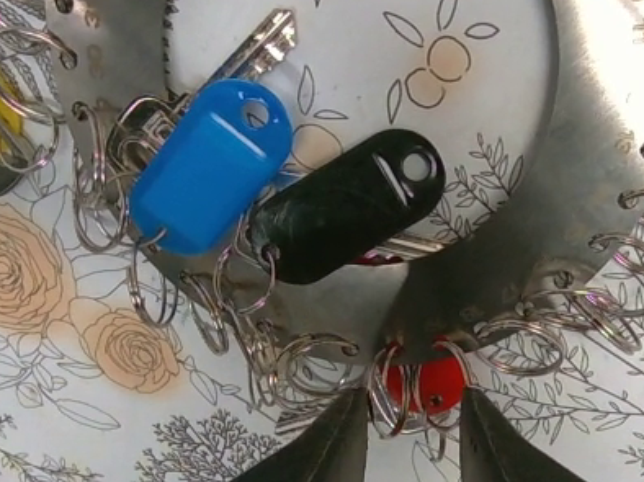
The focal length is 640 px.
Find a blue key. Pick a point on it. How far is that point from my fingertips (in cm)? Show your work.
Where the fingertips would meet: at (411, 405), depth ≈ 14.9 cm
Blue key: at (214, 164), depth ≈ 14.2 cm
Forward = object depth − fingertip depth = 14.2 − 14.9 = -0.7 cm
Right of the fingertips ≈ -4.4 cm
Down from the fingertips ≈ -5.4 cm
Distance = √(forward² + right² + down²) = √((-0.7)² + (-4.4)² + (-5.4)²) = 7.0 cm
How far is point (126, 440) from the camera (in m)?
0.197
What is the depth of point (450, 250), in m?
0.155
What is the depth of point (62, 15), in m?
0.145
